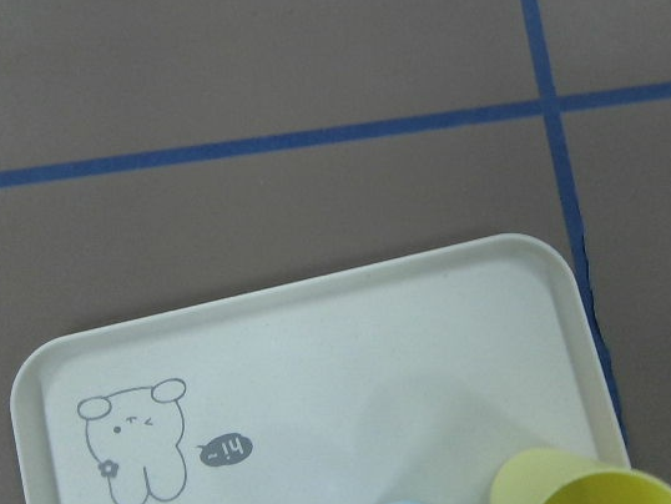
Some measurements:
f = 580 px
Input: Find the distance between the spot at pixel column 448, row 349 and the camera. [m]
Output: 0.320 metres
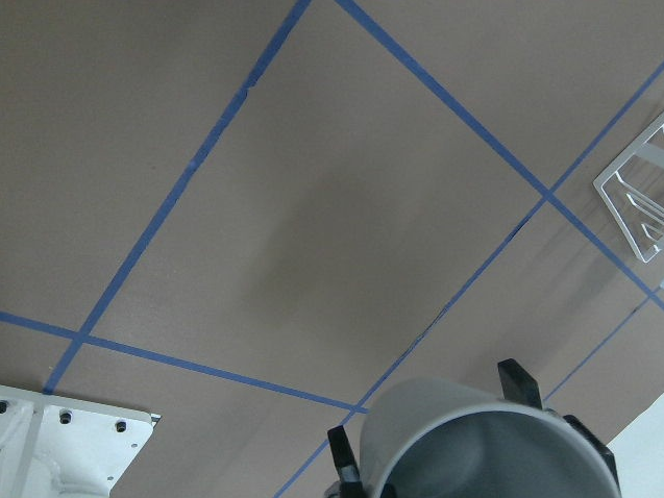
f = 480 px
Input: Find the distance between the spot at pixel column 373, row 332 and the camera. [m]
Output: 0.627 metres
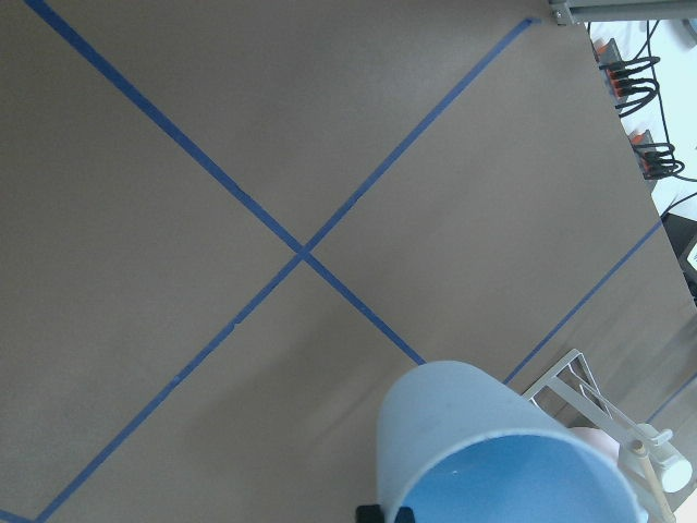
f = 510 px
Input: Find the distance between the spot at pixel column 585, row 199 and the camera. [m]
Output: 0.674 metres
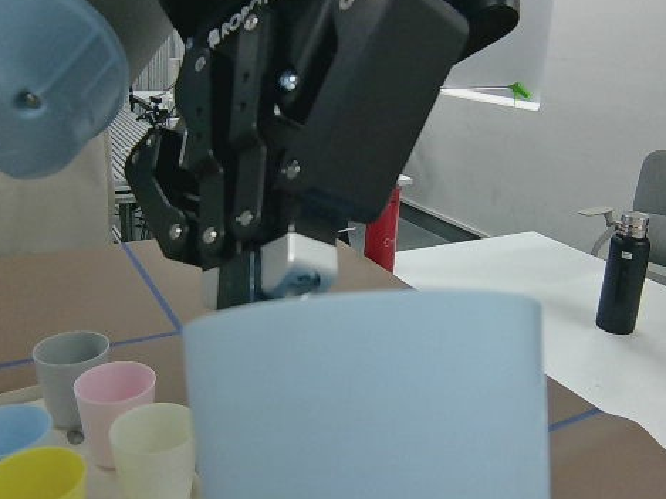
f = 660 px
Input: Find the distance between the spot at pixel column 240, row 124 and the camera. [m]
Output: 0.183 metres
